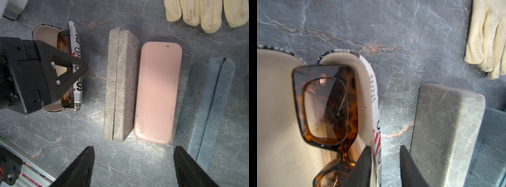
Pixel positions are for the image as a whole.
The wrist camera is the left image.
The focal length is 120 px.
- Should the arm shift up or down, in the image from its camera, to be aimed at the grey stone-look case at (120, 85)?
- Up.
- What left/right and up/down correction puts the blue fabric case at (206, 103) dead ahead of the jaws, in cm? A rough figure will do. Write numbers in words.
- Ten centimetres right; zero centimetres up.
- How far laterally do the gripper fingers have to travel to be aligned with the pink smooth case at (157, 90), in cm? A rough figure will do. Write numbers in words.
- Four centimetres right.
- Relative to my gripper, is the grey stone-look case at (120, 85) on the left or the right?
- Left.
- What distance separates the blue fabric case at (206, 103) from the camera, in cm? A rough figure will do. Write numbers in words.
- Sixteen centimetres.
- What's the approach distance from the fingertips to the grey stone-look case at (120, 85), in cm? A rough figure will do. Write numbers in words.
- Nine centimetres.
